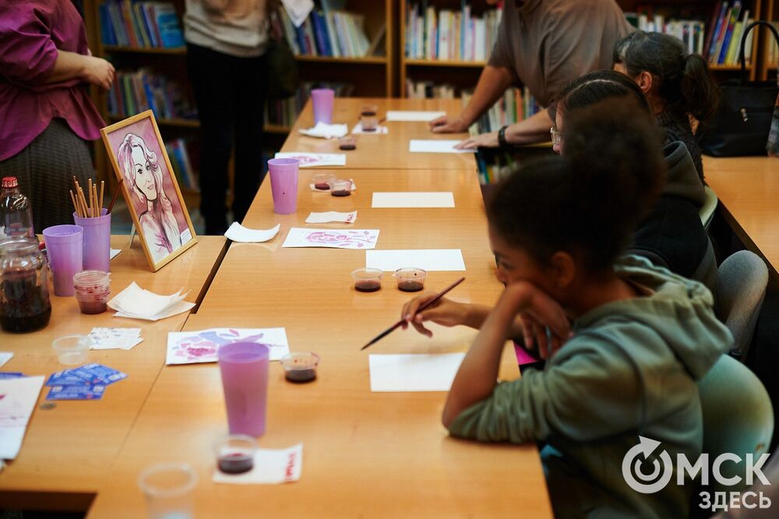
Of the purple plastic cup at (244, 386) and the blank paper at (416, 259), the one with the larger depth is the blank paper.
In real life, the paintbrush at (418, 310) is about 0.20 m long.
Going straight from the blank paper at (416, 259) to the paintbrush at (418, 310) covers 0.41 m.
